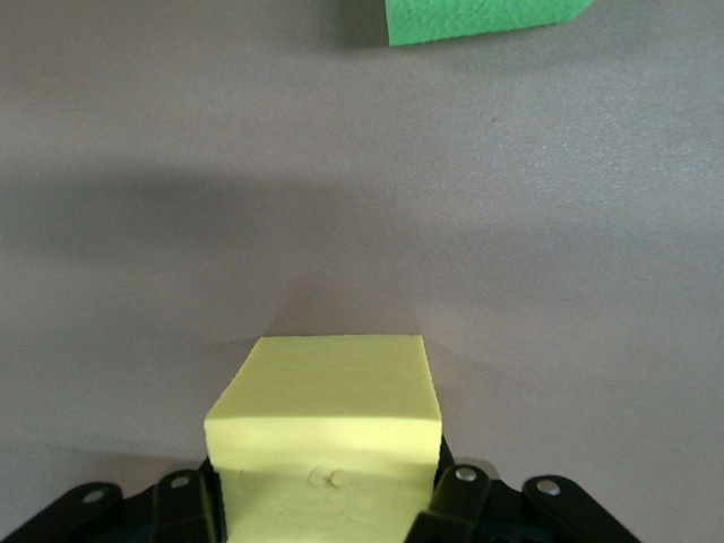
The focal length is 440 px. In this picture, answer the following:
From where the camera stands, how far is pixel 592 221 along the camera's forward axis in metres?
0.156

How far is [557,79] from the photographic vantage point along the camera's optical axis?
0.146 meters

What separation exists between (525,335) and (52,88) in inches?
7.65

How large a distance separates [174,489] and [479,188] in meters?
0.130

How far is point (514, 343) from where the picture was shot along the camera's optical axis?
166mm

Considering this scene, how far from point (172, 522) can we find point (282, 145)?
117mm

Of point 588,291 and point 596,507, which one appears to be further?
point 588,291

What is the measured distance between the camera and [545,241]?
0.158 m

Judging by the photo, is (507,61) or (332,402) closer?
(332,402)

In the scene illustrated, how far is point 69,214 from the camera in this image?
164mm

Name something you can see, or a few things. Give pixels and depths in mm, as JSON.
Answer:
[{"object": "yellow block", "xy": [327, 437], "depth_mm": 109}, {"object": "green block", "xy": [488, 17], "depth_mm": 126}]

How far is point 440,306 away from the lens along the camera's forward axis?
165mm

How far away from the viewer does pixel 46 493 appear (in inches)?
7.54

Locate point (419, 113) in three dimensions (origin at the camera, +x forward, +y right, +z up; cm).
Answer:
(15.1, 1.9, 5.5)

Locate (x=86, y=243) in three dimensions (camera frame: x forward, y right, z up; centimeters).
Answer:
(16.6, -10.7, 1.1)

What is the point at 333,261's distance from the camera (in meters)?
0.163

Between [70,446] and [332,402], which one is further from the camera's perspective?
[70,446]

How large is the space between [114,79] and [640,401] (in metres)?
0.229
